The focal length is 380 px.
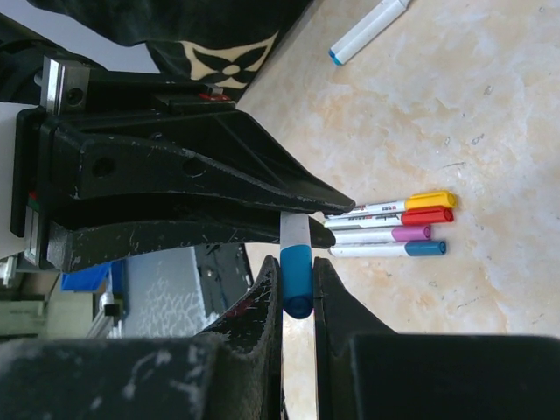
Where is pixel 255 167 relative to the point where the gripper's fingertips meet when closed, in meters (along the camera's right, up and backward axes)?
(-0.021, 0.041, -0.029)

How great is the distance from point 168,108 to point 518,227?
22.8 cm

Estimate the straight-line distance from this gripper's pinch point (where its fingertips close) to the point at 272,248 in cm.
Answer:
31.8

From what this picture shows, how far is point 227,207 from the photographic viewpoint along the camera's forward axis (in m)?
0.176

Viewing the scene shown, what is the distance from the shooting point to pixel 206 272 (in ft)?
1.896

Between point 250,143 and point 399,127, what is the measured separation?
19.4cm

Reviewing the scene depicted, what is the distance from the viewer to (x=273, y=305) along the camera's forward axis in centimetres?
9.7

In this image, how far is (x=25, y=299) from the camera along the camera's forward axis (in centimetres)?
480.0

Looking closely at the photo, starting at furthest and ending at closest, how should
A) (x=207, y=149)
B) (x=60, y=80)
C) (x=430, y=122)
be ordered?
(x=430, y=122) > (x=207, y=149) > (x=60, y=80)

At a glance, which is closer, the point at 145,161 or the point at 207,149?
the point at 145,161

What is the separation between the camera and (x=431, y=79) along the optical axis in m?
0.315

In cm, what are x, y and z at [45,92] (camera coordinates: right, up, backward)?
(-7.5, 3.8, -12.8)

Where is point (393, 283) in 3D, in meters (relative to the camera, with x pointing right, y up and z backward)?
(0.097, -0.063, -0.315)

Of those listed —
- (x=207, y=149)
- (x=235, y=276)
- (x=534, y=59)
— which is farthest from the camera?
(x=235, y=276)

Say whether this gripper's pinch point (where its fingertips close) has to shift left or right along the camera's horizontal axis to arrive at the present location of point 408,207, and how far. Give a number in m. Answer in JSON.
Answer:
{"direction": "right", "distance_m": 0.095}

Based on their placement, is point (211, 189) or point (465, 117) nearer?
point (211, 189)

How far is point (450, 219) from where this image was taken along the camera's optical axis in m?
0.278

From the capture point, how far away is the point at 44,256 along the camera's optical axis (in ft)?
0.470

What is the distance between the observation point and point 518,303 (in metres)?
0.233

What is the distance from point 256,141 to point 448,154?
17.6 centimetres

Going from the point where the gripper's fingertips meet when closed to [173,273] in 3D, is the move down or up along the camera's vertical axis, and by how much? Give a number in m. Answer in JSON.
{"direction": "down", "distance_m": 0.089}

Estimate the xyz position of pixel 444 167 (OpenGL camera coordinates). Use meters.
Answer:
(0.132, 0.034, -0.293)

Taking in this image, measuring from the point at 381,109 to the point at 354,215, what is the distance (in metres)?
0.105

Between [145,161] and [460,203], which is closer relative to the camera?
[145,161]

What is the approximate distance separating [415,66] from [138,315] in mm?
694

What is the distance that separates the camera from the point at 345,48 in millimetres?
397

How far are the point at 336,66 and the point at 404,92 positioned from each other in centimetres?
11.2
